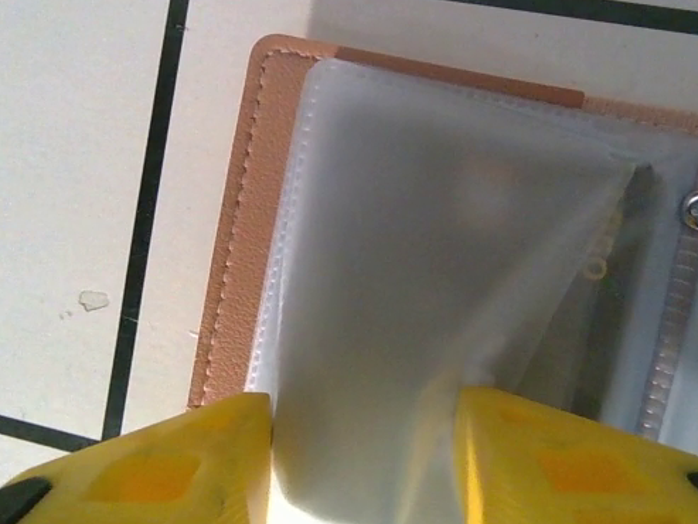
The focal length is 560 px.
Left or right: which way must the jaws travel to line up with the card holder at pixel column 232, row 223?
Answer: Left, I think.
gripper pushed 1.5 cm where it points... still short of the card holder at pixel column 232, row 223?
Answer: yes
